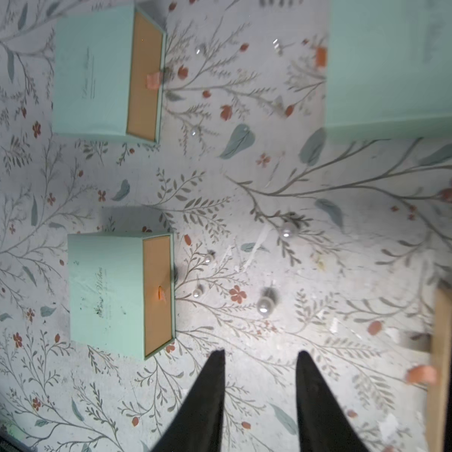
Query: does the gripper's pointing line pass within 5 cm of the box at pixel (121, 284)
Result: no
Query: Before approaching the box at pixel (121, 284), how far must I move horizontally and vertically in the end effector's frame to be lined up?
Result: left by 11.6 cm, then down by 4.7 cm
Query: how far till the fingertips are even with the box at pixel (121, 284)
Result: 9.9 cm
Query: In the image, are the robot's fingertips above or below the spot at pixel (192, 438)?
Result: above
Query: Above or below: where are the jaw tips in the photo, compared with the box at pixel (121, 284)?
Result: below
